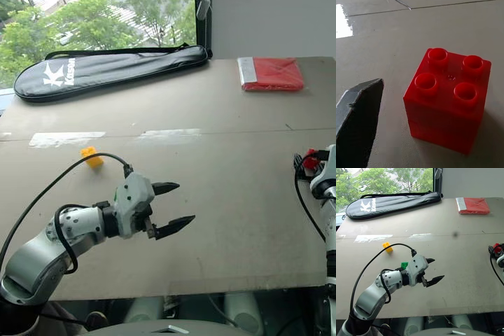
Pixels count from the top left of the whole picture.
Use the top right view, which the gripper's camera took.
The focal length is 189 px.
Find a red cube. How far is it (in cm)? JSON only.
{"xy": [447, 98], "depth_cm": 8.2}
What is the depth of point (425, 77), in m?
0.08
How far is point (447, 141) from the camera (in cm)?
9.4
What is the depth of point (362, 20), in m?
0.19
